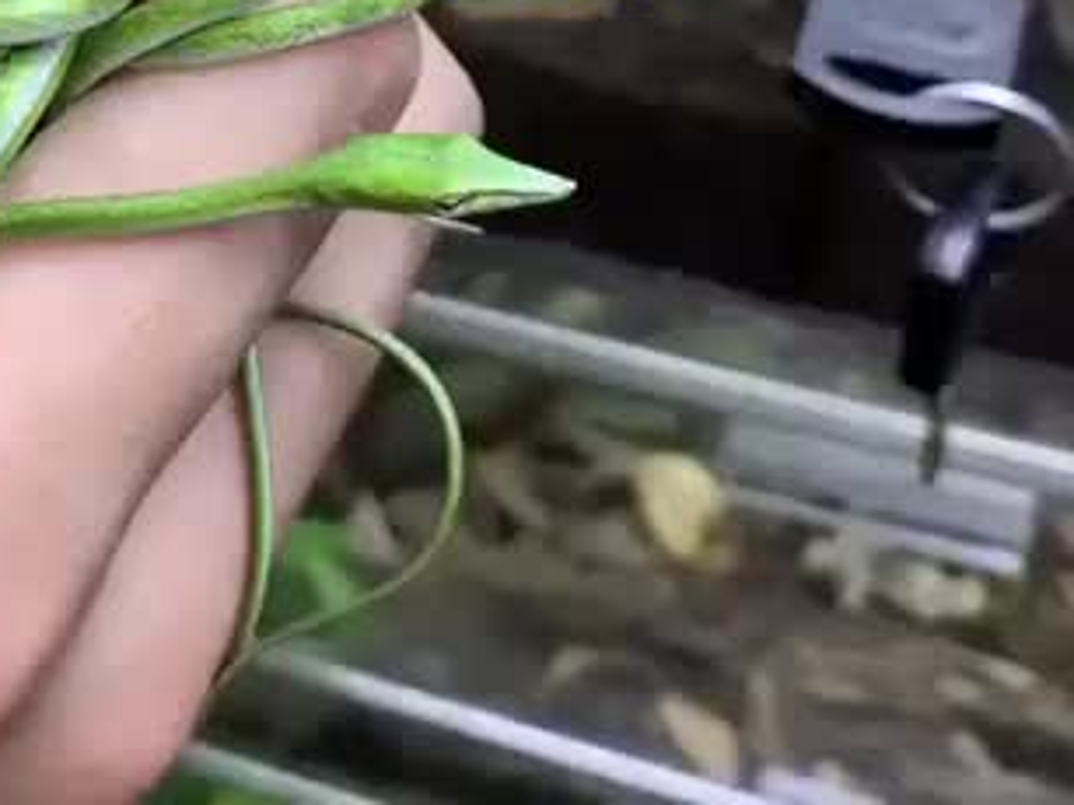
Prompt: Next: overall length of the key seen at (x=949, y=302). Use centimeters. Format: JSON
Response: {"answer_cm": 4.7}

